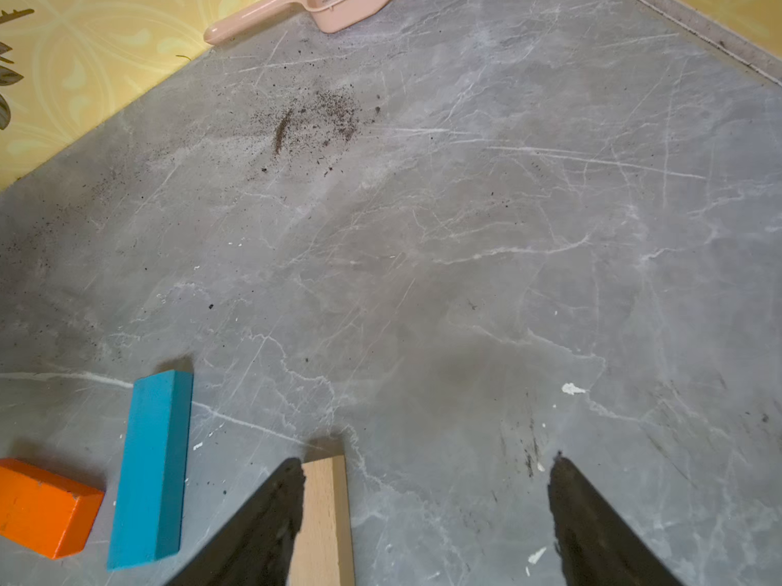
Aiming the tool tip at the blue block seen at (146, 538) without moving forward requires 142 millimetres left and 102 millimetres down.
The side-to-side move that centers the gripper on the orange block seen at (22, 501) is 235 millimetres left.
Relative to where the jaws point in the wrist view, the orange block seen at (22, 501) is 111 millimetres down.
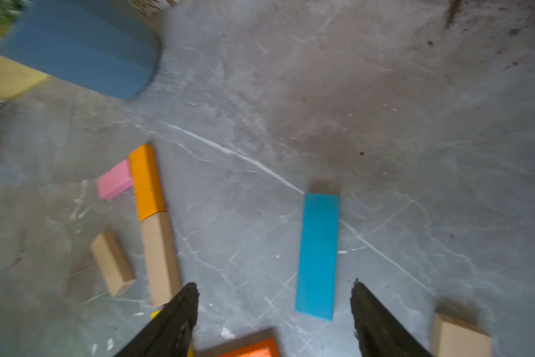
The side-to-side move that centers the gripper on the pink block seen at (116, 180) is 210 millimetres left.
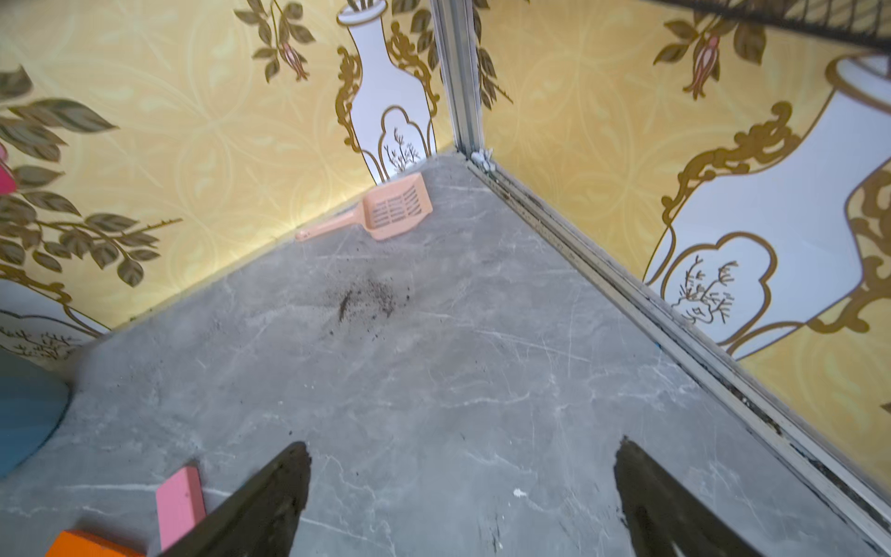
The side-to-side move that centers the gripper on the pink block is 261 millimetres left.
